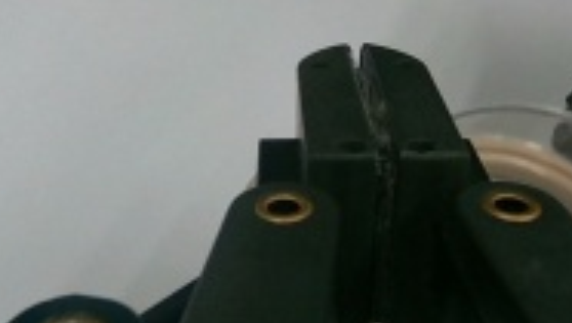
From the camera's viewpoint, the closer of pixel 410,306 and pixel 333,26 is pixel 410,306.
Between pixel 352,84 and pixel 143,130, the distance is 180 millimetres.
Of pixel 4,266 and pixel 352,84, the lower depth value goes to pixel 352,84.
Pixel 93,186 appears at a camera distance of 251 millimetres.
